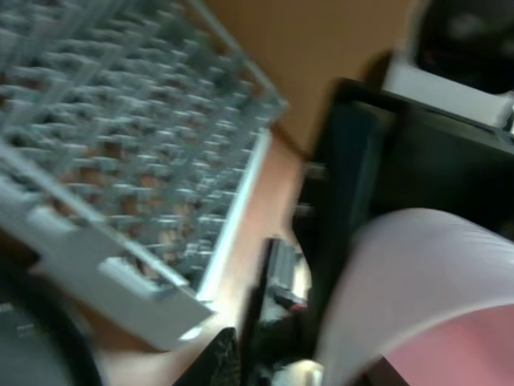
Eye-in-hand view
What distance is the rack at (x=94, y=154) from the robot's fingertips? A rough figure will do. 43 cm from the fingertips.
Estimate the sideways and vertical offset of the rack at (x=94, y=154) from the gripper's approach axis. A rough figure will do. Move the gripper 23 cm left and 6 cm down.
